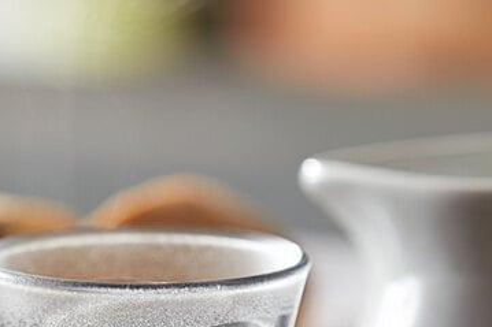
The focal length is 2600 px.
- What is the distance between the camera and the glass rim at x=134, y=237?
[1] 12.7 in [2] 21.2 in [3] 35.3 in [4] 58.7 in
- [2]
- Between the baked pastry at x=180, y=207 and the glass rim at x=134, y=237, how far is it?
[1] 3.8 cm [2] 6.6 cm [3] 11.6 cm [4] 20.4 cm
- [3]
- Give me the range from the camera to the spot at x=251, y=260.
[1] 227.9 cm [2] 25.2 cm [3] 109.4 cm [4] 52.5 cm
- [4]
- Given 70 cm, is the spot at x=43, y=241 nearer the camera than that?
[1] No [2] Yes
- [2]
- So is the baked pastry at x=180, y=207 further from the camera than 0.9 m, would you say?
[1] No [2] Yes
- [1]
